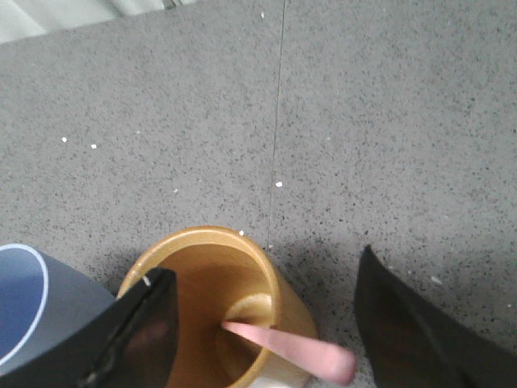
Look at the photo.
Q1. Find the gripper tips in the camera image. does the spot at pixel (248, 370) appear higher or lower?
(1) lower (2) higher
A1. (1) lower

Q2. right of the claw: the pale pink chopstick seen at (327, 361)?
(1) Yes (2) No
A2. (1) Yes

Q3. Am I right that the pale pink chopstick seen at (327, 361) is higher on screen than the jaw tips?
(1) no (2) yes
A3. (1) no

